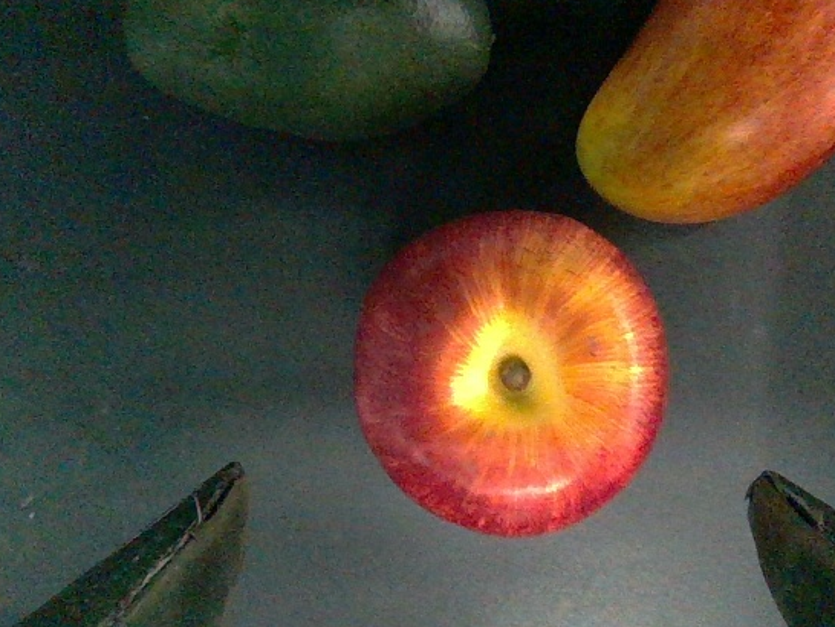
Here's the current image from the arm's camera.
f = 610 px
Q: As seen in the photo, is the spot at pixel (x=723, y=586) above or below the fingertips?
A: In the photo, the spot at pixel (x=723, y=586) is below the fingertips.
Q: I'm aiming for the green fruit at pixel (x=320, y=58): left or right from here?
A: Confirmed: left.
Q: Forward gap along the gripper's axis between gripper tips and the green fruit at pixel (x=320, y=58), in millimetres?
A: It's 85 mm.
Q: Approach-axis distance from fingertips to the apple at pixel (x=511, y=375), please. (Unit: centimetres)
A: Around 3.7 cm forward.
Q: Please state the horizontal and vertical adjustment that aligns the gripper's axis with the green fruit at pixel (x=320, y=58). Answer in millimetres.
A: Move the gripper 39 mm left and 58 mm up.
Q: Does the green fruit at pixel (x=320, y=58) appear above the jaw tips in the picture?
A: Yes.
